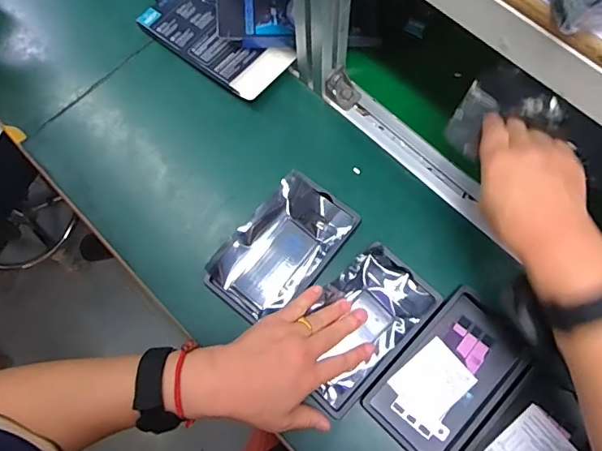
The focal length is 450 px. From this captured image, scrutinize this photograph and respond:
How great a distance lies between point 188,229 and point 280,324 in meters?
0.162

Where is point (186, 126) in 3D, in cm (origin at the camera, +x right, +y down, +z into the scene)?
(-13.4, -11.6, 53.1)

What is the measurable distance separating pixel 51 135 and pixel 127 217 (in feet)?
0.489

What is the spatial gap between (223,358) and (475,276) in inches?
10.46

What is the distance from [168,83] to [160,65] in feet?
0.094

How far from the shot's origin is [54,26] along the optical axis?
0.614 meters

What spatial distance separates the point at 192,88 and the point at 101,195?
16.2cm

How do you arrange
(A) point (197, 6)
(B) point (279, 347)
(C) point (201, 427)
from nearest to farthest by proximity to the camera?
(B) point (279, 347)
(A) point (197, 6)
(C) point (201, 427)

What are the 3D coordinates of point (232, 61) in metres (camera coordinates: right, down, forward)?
(-0.080, -0.193, 0.531)

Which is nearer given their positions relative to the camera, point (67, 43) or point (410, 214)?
point (410, 214)

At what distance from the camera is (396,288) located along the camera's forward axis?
1.526 feet

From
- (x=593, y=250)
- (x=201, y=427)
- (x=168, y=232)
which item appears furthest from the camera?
(x=201, y=427)

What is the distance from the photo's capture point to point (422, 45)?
1.800ft

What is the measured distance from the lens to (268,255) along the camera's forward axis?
1.567ft

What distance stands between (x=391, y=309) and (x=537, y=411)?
0.164 meters

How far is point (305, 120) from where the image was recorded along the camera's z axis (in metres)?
0.534

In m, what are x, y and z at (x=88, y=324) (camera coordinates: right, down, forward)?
(-0.605, 0.284, 1.292)

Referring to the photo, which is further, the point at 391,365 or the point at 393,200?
the point at 393,200

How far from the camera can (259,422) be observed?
387 millimetres

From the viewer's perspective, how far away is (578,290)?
1.030 ft

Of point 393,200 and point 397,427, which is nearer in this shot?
point 397,427

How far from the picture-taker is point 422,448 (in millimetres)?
425

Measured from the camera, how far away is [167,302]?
1.578 feet
